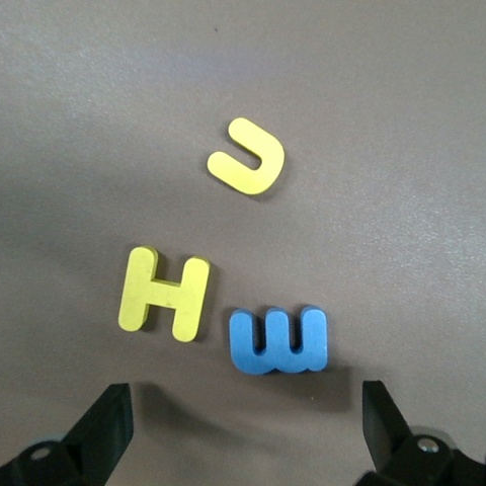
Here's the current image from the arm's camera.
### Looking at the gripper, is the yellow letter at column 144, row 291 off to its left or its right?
left

